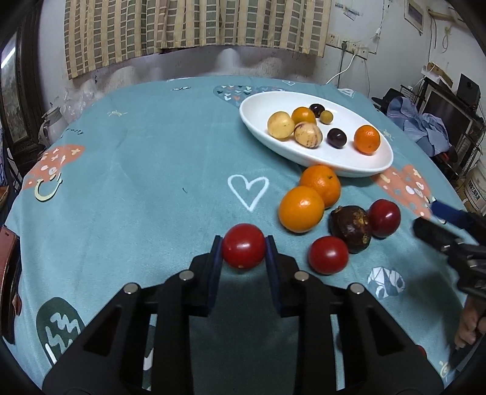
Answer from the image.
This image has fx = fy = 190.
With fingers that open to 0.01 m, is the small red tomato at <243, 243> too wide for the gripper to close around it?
Yes
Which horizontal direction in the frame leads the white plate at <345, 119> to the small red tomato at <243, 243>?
Left
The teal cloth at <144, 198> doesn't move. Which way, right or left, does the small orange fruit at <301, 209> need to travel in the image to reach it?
Left
